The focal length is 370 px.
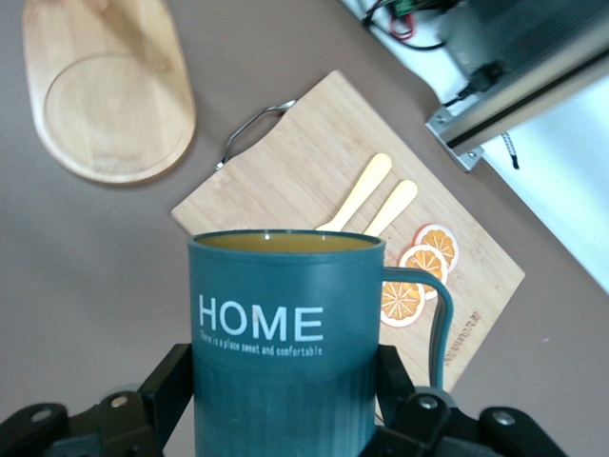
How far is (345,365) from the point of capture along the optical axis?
0.126m

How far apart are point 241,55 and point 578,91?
318 mm

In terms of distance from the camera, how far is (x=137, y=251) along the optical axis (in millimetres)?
335

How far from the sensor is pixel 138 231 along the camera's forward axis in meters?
0.338

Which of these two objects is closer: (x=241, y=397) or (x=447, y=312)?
(x=241, y=397)

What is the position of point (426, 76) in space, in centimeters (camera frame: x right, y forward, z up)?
(15.5, 47.6, 20.2)

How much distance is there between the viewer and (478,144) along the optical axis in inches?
16.17

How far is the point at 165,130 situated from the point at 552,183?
0.503m

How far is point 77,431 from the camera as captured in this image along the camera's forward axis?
10.3 centimetres

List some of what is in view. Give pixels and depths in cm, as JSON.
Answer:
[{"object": "cup", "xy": [282, 325], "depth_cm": 11.6}]

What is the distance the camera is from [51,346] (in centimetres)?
30.4

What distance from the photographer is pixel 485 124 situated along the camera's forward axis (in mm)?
384

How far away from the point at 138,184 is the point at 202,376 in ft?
0.864

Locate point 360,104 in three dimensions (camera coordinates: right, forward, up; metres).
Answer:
(0.059, 0.410, 0.143)

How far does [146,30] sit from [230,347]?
36.3 cm

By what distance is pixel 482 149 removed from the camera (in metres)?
0.461

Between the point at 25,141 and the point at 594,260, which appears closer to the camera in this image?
the point at 25,141

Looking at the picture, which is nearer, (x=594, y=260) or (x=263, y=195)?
(x=263, y=195)
